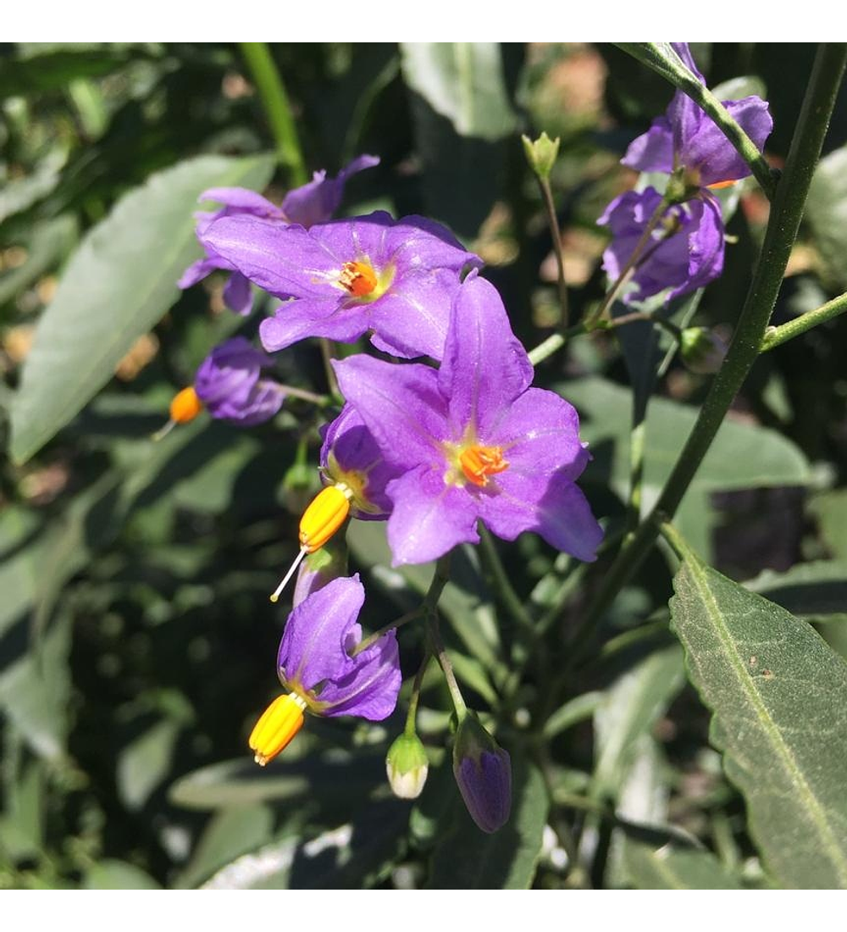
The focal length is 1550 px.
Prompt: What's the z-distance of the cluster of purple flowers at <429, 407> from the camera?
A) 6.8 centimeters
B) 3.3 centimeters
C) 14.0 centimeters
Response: C) 14.0 centimeters

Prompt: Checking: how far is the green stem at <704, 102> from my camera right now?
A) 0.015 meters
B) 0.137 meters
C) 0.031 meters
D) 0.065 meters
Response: B) 0.137 meters

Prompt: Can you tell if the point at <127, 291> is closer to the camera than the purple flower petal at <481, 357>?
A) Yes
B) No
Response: B) No

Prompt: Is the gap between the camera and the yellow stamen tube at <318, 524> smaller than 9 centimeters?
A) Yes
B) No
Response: B) No

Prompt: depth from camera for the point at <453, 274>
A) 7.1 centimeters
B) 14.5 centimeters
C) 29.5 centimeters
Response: B) 14.5 centimeters

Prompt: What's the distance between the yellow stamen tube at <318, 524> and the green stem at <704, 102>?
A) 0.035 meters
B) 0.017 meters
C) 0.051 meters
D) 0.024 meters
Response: C) 0.051 meters

